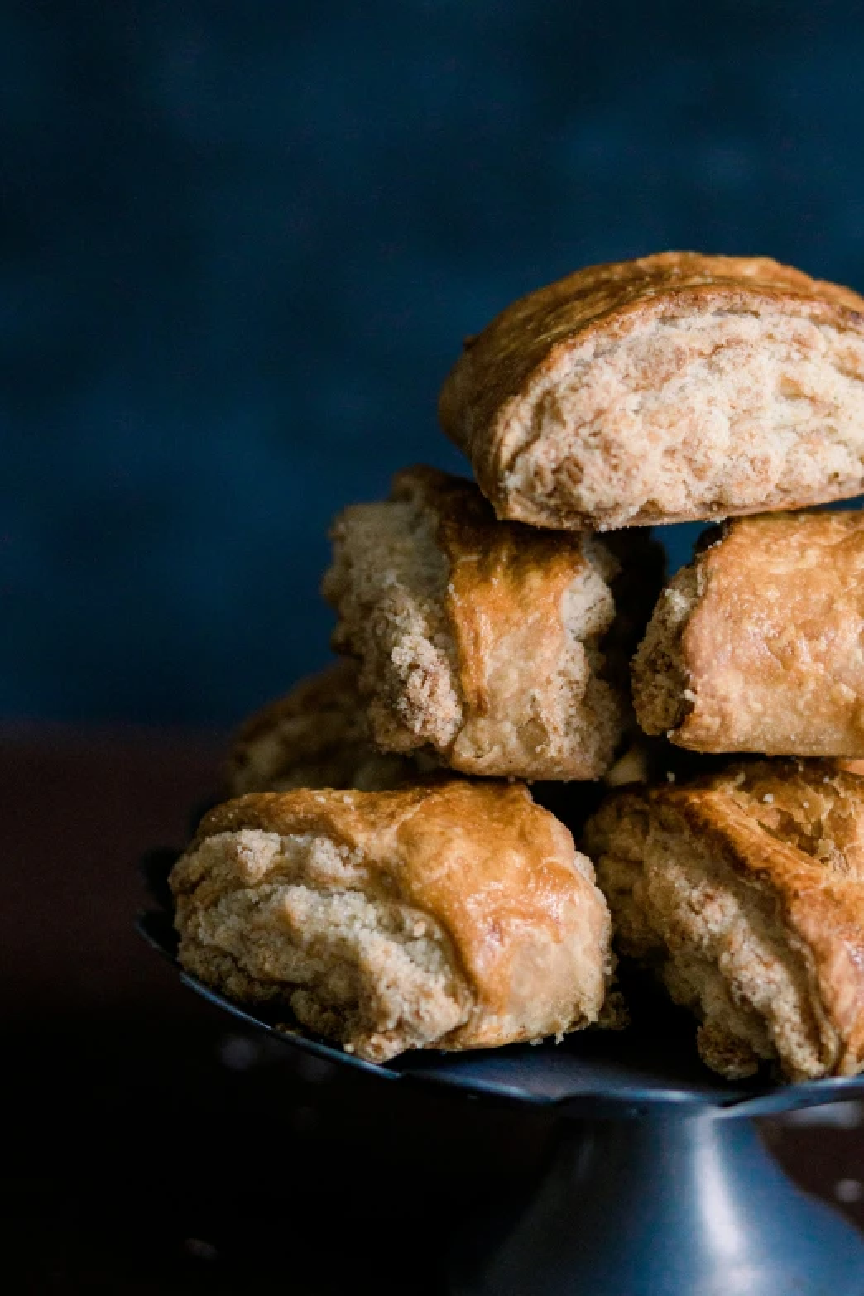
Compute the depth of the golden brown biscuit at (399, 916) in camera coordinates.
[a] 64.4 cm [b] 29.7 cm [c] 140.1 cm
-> b
